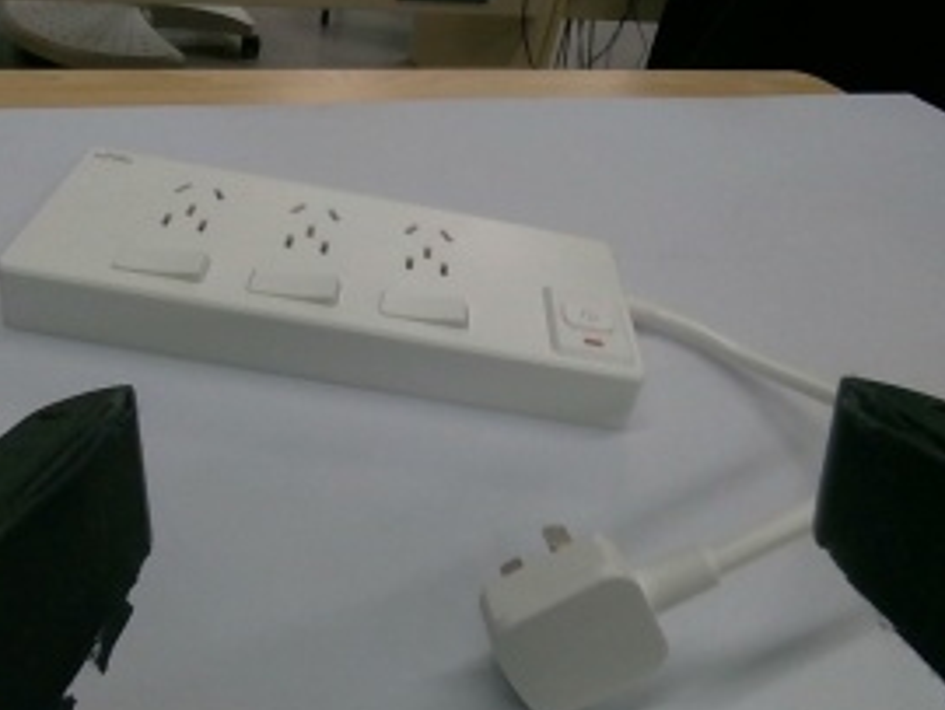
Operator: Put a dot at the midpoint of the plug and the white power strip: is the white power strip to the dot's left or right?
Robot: left
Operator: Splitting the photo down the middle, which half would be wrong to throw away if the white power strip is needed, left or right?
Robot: left
